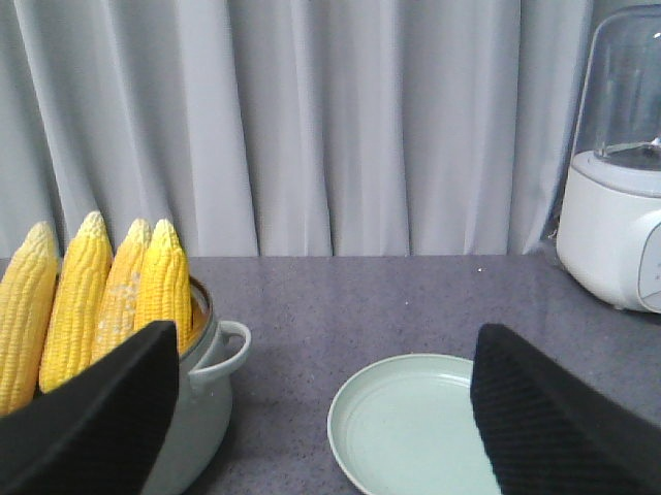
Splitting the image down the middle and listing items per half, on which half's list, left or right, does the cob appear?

left

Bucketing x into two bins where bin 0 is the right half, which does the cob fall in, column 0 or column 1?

column 1

